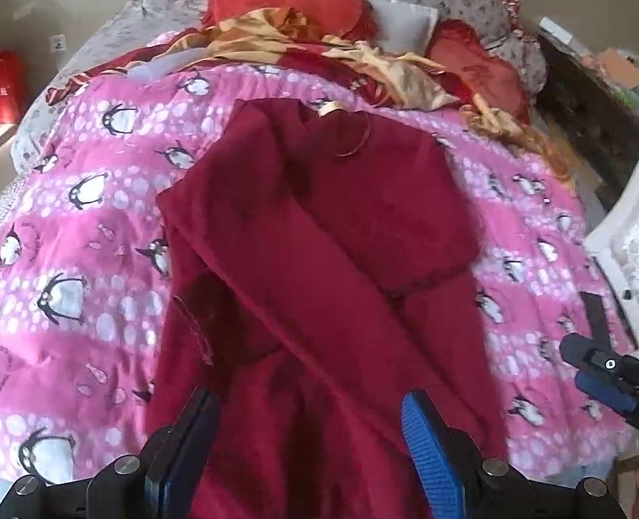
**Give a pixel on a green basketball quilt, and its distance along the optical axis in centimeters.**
I can't spot any green basketball quilt.

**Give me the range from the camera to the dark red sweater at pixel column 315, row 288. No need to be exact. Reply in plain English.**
It's about 33 centimetres away.

